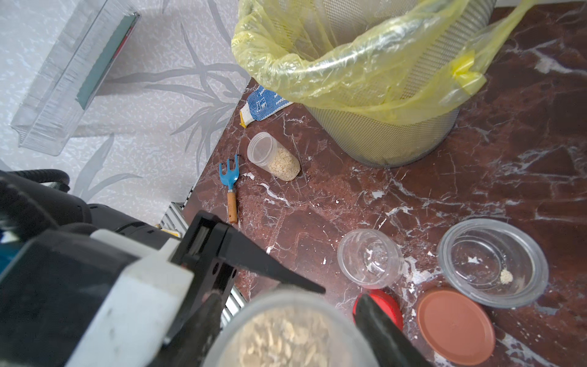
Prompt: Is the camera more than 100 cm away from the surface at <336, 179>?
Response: no

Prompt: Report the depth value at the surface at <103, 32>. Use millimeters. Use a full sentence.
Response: From the viewpoint of this photo, the surface at <103, 32> is 458 mm away.

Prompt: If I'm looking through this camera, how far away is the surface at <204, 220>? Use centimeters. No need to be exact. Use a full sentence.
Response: In camera coordinates, the surface at <204, 220> has a depth of 15 cm.

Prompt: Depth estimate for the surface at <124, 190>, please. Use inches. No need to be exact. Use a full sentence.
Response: From where the picture was taken, the surface at <124, 190> is about 26 in away.

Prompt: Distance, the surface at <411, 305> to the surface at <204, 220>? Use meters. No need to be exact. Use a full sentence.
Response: The distance from the surface at <411, 305> to the surface at <204, 220> is 0.34 m.

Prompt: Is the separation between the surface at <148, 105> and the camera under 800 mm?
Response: yes

